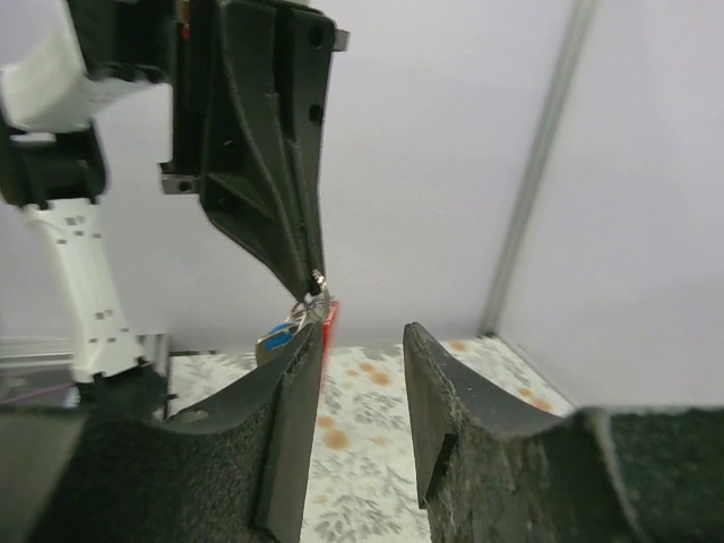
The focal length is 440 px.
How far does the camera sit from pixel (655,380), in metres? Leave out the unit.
0.710
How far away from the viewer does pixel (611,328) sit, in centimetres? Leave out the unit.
78.5
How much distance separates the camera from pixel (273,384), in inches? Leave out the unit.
3.6
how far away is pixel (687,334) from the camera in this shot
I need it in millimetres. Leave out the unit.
665
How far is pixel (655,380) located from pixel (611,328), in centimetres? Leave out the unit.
11.1
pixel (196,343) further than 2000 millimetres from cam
no
